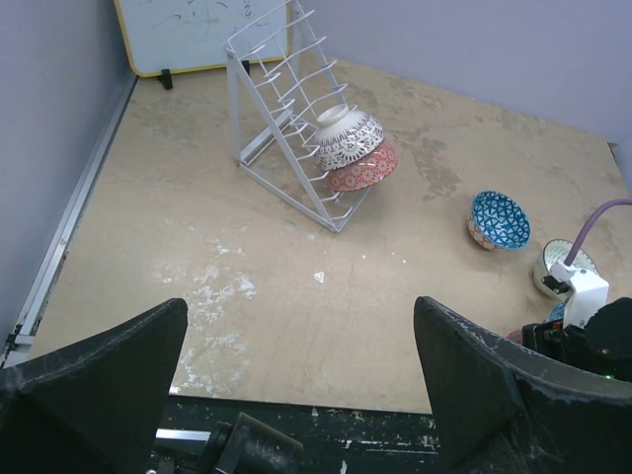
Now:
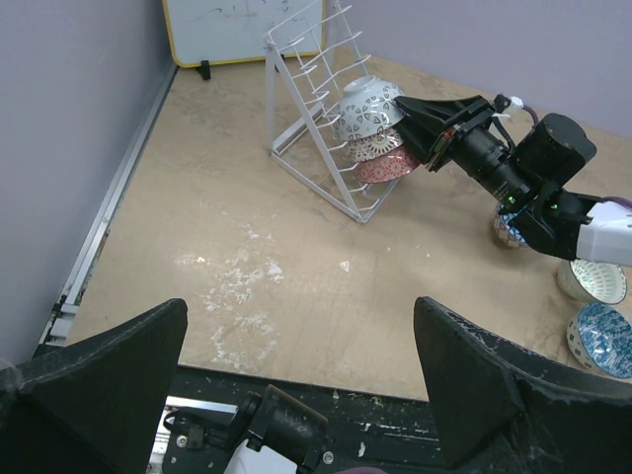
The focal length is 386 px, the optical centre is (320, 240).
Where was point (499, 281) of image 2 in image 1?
[476, 284]
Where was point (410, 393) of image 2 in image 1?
[390, 405]
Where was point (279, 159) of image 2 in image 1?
[248, 169]
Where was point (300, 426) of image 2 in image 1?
[273, 457]
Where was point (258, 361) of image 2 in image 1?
[231, 383]
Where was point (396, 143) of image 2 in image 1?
[366, 149]
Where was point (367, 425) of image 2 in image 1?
[348, 442]
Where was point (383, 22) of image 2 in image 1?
[350, 25]
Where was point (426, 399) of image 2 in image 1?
[407, 409]
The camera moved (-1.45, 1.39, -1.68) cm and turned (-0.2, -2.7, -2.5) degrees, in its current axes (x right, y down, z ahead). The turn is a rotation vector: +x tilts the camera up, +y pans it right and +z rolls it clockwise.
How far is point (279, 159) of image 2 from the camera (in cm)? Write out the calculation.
Same point in image 1: (248, 169)
Lens distortion: small
Corrected for the turn = (248, 169) rotated by (0.2, 2.7, 2.5) degrees = (270, 165)
Parallax in x = 270 - 279 = -9 px, too small to triangulate
Depth by eye ~ 64.1 cm
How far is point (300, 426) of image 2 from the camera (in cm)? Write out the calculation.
Same point in image 1: (273, 457)
Lens distortion: small
Corrected for the turn = (273, 457) rotated by (0.2, 2.7, 2.5) degrees = (282, 452)
Parallax in y = 452 - 426 = 26 px
Pixels from centre = 452 - 240 = 212 px
Depth = (focal length * move down - pixels from centre * move ahead) / parallax = (386 * 1.39 - 212 * (-1.68)) / 26 = (536.54 - (-356.16)) / 26 = 892.7 / 26 = 34.3 cm
